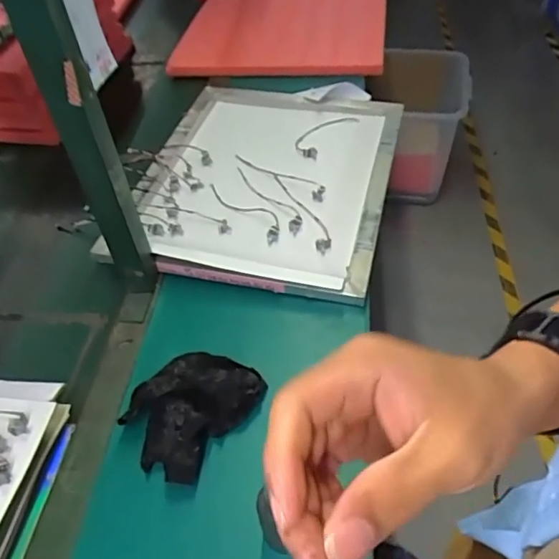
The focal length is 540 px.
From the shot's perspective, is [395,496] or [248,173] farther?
[248,173]

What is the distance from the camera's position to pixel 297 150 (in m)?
0.984

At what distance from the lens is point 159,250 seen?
30.78 inches

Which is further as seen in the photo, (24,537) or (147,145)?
(147,145)

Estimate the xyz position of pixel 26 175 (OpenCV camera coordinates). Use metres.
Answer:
(-0.531, -0.218, 1.129)

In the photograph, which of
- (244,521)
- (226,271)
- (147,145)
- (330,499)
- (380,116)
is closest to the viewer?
(330,499)

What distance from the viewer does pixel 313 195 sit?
2.901 feet

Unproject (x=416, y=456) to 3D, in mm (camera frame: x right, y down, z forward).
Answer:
(48, 62, 187)

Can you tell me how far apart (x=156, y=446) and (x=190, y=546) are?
11.1 cm

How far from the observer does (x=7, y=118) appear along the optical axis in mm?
1061

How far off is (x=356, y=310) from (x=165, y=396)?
11.15 inches

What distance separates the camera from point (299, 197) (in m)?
0.878

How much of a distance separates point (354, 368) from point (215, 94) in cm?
101.4

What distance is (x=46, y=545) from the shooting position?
21.95 inches

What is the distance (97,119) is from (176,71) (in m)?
0.737

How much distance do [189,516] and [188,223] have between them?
445 millimetres

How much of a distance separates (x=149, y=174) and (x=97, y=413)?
446 millimetres

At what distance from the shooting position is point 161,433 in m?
0.606

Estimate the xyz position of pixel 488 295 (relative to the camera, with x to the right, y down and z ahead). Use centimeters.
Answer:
(71.8, 5.5, 184.5)

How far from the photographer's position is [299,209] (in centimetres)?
85.3

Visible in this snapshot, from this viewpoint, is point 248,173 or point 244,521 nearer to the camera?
point 244,521

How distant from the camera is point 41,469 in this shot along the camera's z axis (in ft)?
1.985

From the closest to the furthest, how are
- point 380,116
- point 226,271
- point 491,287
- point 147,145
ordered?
1. point 226,271
2. point 380,116
3. point 147,145
4. point 491,287
